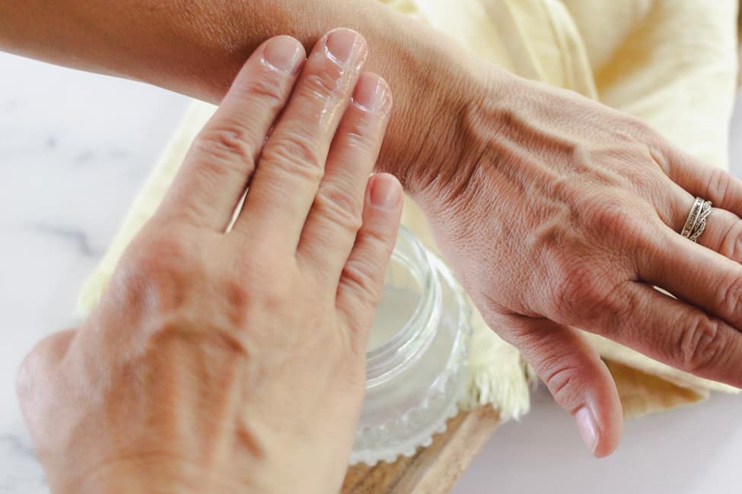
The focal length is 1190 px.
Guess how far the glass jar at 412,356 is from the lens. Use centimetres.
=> Estimated at 45.5 centimetres.
